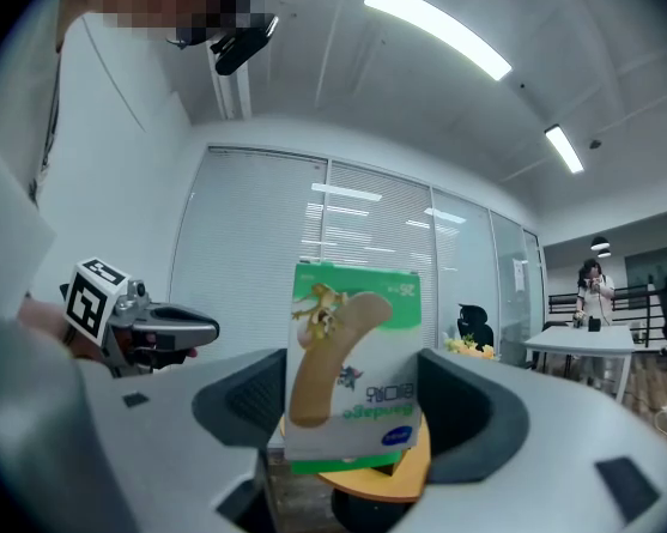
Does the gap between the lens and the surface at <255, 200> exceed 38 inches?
Yep
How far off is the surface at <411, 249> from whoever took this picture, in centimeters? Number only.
152.7
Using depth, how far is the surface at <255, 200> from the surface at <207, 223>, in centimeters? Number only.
40.3
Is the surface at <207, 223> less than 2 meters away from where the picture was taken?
Yep
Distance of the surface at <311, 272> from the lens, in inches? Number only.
3.7
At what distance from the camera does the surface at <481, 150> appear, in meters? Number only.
2.051
